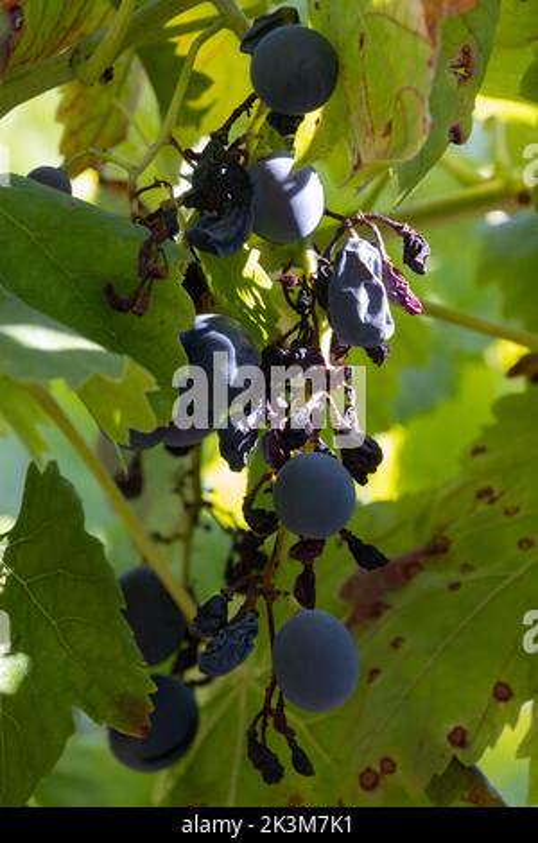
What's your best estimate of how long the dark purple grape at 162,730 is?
0.018m
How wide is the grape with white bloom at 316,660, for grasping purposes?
0.013m
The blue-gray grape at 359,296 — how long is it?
0.016m
